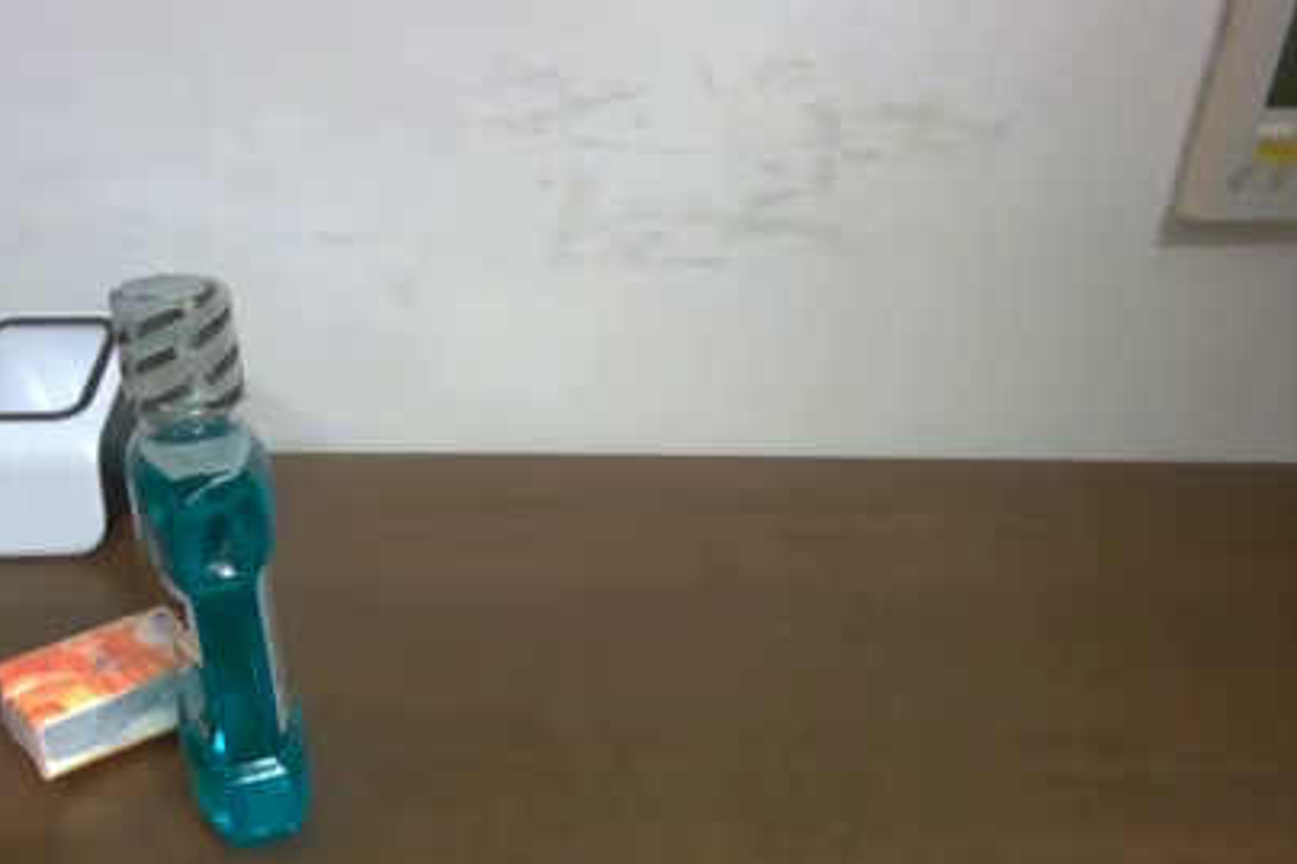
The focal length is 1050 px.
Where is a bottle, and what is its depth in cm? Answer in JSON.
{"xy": [197, 467], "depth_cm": 27.8}
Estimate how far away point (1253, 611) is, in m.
0.474
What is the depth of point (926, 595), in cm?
48.4
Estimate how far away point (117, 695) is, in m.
0.368
